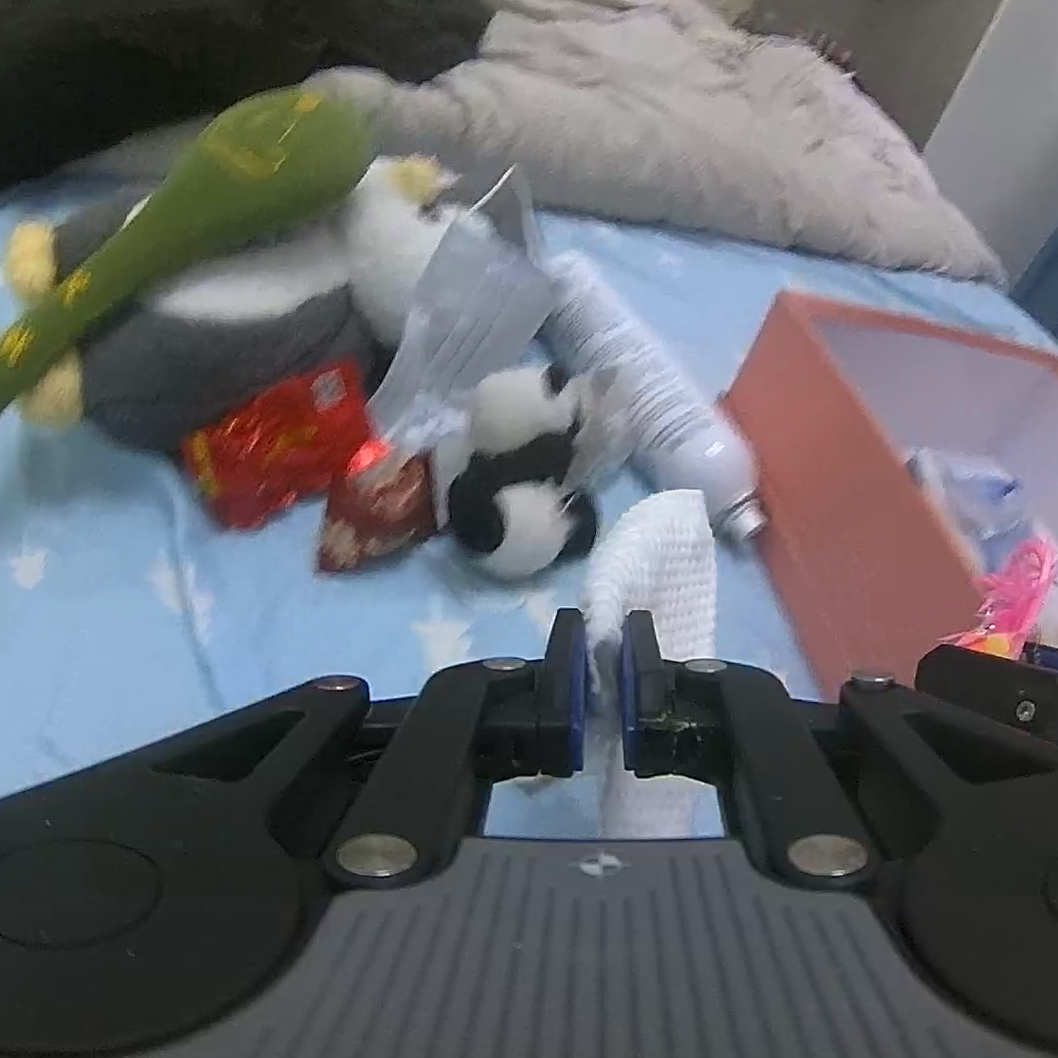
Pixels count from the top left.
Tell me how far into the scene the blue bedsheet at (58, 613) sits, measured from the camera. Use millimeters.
Depth: 268 millimeters.
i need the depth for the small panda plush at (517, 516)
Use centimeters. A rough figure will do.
Close to 36 centimeters.
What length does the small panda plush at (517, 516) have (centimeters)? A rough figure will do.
Roughly 10 centimeters at its longest.
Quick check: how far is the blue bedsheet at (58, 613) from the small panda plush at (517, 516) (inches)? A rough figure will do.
9 inches or so.
